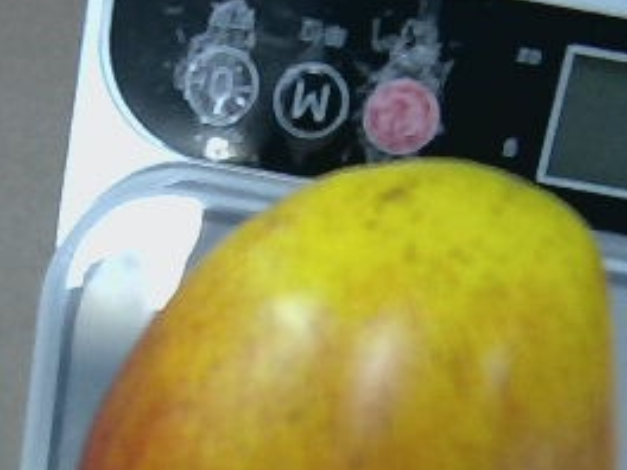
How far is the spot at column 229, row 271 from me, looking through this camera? 11.9cm
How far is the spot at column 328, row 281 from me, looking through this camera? 11.3cm
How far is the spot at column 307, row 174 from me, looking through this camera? 19.1cm
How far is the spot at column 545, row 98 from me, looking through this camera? 18.9cm
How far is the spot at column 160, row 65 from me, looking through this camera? 18.8cm
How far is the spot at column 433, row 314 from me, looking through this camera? 11.0cm
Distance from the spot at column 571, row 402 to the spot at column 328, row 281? 2.8cm
